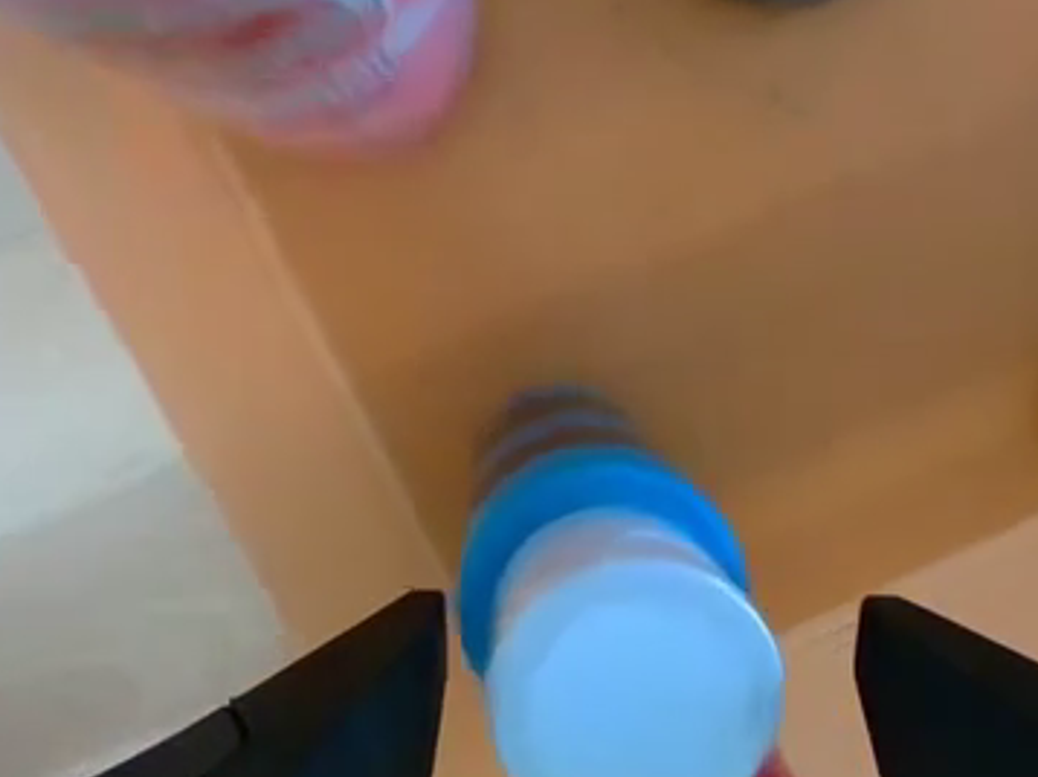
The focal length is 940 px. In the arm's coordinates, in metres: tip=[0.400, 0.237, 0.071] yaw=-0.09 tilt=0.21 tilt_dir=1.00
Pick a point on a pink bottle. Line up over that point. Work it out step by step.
Pink bottle: pixel (300, 30)
Going straight down, the gripper lands at: (649, 634)
Gap right in the picture ≈ -0.033 m
Gap up in the picture ≈ 0.058 m
Picture right, in the arm's axes = (cos(yaw), sin(yaw)) = (cos(-0.09), sin(-0.09)) = (0.996, -0.090)
Picture up, in the arm's axes = (-sin(yaw), cos(yaw)) = (0.090, 0.996)
Move = gap right * picture right + gap up * picture up = -0.033 * (0.996, -0.090) + 0.058 * (0.090, 0.996) = (-0.028, 0.061) m
Target = tip + move = (0.400, 0.237) + (-0.028, 0.061) = (0.372, 0.298) m
Length of the move = sqrt((-0.028)^2 + 0.061^2) = 0.067 m
Lined up before the move (within 0.02 m)? 0.067 >= 0.02, so no
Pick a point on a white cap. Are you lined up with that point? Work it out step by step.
White cap: pixel (633, 676)
Going straight down, the gripper lands at: (649, 634)
Gap right in the picture ≈ -0.007 m
Gap up in the picture ≈ 0.005 m (as if seen from straight overhead; perspective puts the point's pixel below the landing spot)
Picture right, in the arm's axes = (cos(yaw), sin(yaw)) = (cos(-0.09), sin(-0.09)) = (0.996, -0.090)
Picture up, in the arm's axes = (-sin(yaw), cos(yaw)) = (0.090, 0.996)
Move = gap right * picture right + gap up * picture up = -0.007 * (0.996, -0.090) + 0.005 * (0.090, 0.996) = (-0.007, 0.006) m
Target = tip + move = (0.400, 0.237) + (-0.007, 0.006) = (0.393, 0.243) m
Length of the move = sqrt((-0.007)^2 + 0.006^2) = 0.009 m
Lined up (within 0.02 m)? 0.009 < 0.02, so yes
